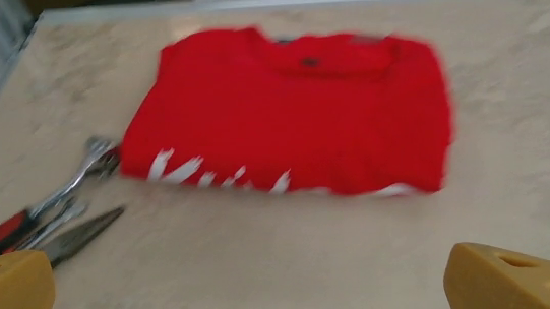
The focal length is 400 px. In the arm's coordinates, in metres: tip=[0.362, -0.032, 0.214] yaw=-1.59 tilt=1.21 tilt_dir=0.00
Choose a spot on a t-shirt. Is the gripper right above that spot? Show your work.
T-shirt: pixel (292, 111)
Where the gripper would land: below the picture
Gap right in the picture ~ 0.031 m
Gap up in the picture ~ 0.188 m
Picture right, in the arm's axes = (cos(yaw), sin(yaw)) = (cos(-1.59), sin(-1.59)) = (-0.019, -1.000)
Picture up, in the arm's axes = (-sin(yaw), cos(yaw)) = (1.000, -0.019)
Move = gap right * picture right + gap up * picture up = 0.031 * (-0.019, -1.000) + 0.188 * (1.000, -0.019) = (0.187, -0.035) m
New position = tip + move = (0.362, -0.032) + (0.187, -0.035) = (0.549, -0.067) m
Distance to move = sqrt(0.187**2 + (-0.035)**2) = 0.190 m
Lined up (within 0.02 m)? 0.190 >= 0.02, so no
